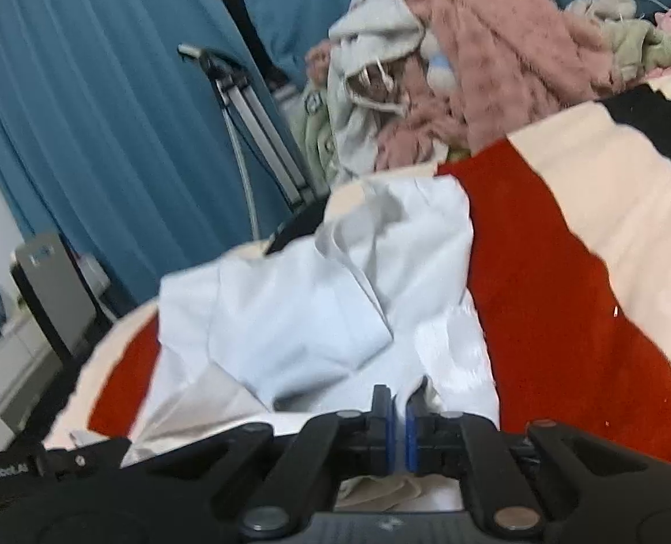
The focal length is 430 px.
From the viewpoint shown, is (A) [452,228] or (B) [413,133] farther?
(B) [413,133]

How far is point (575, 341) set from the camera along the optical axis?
191mm

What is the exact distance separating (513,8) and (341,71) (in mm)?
436

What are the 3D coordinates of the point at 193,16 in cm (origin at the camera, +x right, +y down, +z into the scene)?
(-52.7, -89.6, 125.6)

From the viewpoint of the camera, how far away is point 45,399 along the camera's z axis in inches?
19.51

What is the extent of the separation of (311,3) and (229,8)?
30.1cm

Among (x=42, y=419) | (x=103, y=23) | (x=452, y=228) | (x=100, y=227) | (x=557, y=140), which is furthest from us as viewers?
(x=100, y=227)

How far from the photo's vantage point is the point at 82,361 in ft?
1.80

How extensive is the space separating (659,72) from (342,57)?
785 mm

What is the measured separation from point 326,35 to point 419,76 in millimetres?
530

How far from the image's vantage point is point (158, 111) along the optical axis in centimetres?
139.3

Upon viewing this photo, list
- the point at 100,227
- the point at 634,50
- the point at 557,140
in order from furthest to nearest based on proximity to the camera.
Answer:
the point at 100,227 → the point at 634,50 → the point at 557,140

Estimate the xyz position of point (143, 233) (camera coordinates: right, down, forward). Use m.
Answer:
(-0.769, -0.159, 1.582)

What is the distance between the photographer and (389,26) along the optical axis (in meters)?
0.87

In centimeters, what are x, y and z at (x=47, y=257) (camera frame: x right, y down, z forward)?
(-93.2, -6.0, 115.0)

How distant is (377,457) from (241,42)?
58.86 inches

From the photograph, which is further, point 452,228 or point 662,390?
point 452,228

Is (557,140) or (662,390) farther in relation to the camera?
(557,140)

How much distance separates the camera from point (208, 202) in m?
1.53

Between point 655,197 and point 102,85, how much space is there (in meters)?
1.71

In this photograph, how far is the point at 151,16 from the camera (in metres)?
1.25

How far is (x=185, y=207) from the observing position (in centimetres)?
153.6

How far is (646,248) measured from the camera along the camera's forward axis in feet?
0.69
